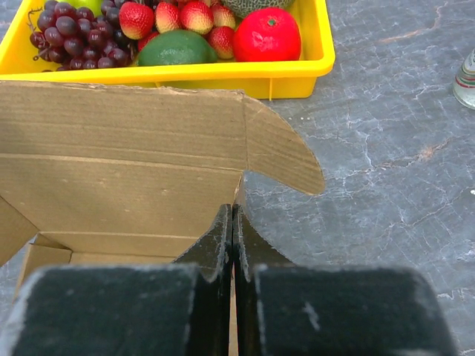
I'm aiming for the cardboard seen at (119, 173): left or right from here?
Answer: Left.
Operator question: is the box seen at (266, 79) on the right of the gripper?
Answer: Yes.
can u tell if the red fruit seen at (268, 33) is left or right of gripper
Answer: Right.
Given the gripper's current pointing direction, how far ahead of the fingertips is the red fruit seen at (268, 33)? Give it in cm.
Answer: 22.2cm.
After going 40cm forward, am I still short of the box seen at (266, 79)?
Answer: No.
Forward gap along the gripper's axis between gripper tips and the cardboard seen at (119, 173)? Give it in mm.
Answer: 28mm.
